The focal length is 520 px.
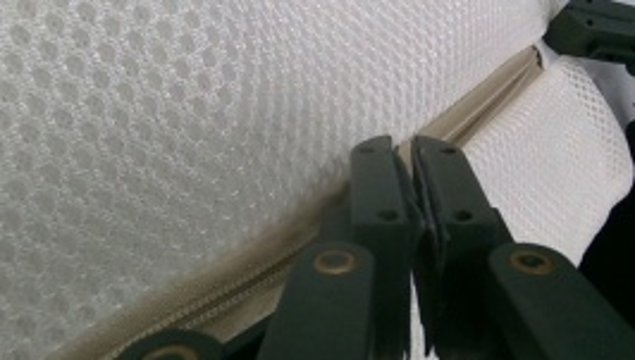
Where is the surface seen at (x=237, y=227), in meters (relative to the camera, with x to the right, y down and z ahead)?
(-0.015, 0.009, 0.103)

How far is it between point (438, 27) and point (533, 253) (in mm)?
118

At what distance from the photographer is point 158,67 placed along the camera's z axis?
107mm

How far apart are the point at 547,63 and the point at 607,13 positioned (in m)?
0.033

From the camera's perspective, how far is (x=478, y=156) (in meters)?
0.171

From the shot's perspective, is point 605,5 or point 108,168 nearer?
point 108,168

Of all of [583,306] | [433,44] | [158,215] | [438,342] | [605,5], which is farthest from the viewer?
[605,5]

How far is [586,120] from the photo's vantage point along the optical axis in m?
0.228

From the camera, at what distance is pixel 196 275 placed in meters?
0.094

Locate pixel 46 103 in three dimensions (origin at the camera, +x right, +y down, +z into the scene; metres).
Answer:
(-0.047, -0.013, 0.093)

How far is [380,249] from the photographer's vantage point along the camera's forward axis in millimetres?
78

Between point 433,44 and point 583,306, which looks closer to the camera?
point 583,306

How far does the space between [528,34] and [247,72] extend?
147 millimetres

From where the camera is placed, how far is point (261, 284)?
102mm

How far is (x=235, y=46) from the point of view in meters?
0.118

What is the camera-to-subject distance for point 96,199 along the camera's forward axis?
98mm

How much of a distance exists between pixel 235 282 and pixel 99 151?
0.115 feet

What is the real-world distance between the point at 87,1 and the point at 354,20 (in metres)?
0.072

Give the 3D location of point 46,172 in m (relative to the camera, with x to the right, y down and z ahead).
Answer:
(-0.047, -0.001, 0.093)

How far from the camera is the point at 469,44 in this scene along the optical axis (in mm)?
182

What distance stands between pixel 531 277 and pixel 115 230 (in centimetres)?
7.4

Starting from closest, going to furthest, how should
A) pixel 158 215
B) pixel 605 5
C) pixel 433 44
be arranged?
pixel 158 215 < pixel 433 44 < pixel 605 5

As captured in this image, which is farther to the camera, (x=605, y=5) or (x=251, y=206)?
(x=605, y=5)
